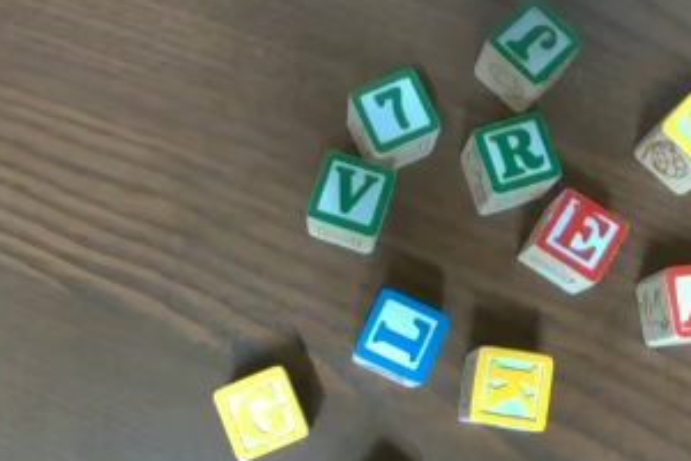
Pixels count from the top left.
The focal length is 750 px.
Cutting the photo along a vertical line between the blue cube @ (404, 337) and the red-lettered wooden cube @ (572, 247), which half, right or left, would the blue cube @ (404, 337) end up in?
Left
Once the picture is rotated 180 degrees, which would have the larger top-origin y pixel value, the red-lettered wooden cube @ (572, 247) or the blue cube @ (404, 337)?
The red-lettered wooden cube
If the blue cube @ (404, 337) drifted to the left in the image, would it gain clearance from the red-lettered wooden cube @ (572, 247)?
Yes
